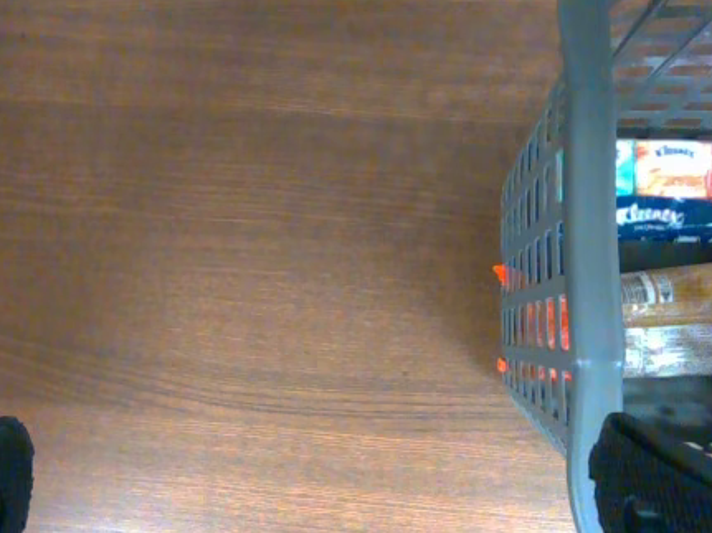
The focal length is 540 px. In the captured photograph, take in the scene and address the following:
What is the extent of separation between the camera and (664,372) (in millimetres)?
404

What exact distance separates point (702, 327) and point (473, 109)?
0.25 m

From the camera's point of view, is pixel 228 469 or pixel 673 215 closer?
pixel 673 215

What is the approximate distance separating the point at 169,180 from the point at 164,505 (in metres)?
0.28

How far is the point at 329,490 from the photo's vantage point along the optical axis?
44.8 centimetres

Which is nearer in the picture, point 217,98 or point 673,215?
point 673,215

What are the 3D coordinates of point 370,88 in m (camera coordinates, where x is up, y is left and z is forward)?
(0.165, -0.013, 0.493)

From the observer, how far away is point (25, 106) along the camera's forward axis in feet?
1.62

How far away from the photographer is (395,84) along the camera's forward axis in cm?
49.3

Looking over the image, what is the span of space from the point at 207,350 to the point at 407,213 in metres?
0.21

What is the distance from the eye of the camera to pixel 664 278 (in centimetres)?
40.2

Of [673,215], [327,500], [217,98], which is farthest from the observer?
[217,98]

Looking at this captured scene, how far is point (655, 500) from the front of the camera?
0.08 metres

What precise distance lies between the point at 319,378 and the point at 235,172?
0.20 metres

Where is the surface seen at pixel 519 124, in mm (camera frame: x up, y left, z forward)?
(128, -147, 487)

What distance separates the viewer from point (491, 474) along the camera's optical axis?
449 millimetres

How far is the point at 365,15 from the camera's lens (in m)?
0.50

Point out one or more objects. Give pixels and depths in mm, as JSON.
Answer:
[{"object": "long wrapped package", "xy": [696, 289], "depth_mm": 401}]
